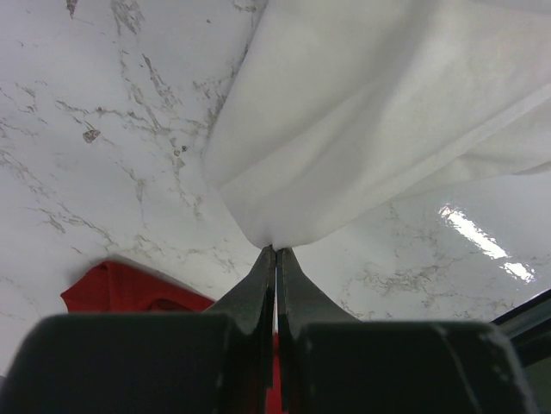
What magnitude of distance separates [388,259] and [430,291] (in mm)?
44

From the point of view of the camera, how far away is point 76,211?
205 mm

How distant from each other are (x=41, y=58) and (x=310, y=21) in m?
0.125

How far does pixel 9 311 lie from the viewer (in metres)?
0.262

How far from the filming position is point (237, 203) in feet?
0.602

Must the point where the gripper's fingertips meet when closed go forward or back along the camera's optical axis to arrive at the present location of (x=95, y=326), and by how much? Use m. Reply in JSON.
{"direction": "back", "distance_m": 0.116}

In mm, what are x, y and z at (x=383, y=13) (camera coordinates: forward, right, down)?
(136, 42, -79)

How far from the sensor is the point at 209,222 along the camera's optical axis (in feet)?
0.669

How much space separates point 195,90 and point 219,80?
13 mm

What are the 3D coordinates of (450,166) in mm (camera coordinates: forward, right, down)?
(170, 86, -21)

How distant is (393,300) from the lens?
0.233 metres

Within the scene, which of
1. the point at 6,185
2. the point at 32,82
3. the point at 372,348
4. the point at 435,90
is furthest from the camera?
the point at 6,185

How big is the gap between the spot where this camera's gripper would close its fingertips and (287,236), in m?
0.020

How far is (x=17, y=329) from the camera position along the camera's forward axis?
10.80 inches

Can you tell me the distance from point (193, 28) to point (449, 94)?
0.114 meters

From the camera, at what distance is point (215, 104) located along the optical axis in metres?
0.164

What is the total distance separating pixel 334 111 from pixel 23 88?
0.500 ft

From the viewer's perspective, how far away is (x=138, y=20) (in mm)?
145

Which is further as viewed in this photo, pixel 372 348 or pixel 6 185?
pixel 6 185

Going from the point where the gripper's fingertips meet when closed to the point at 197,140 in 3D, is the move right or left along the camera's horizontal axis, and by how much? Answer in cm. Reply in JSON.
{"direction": "left", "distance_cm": 4.1}

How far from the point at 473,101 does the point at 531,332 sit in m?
0.193

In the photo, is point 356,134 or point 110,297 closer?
point 356,134

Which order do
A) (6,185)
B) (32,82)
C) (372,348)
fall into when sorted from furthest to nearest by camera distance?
(6,185)
(32,82)
(372,348)

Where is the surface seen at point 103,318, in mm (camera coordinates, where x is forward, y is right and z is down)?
(34, -18, 11)

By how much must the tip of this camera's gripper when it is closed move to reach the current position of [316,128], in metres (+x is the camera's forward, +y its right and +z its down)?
(0.013, 0.019, -0.057)

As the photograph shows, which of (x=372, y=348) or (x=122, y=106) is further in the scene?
(x=122, y=106)

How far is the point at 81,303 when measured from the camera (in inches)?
8.80
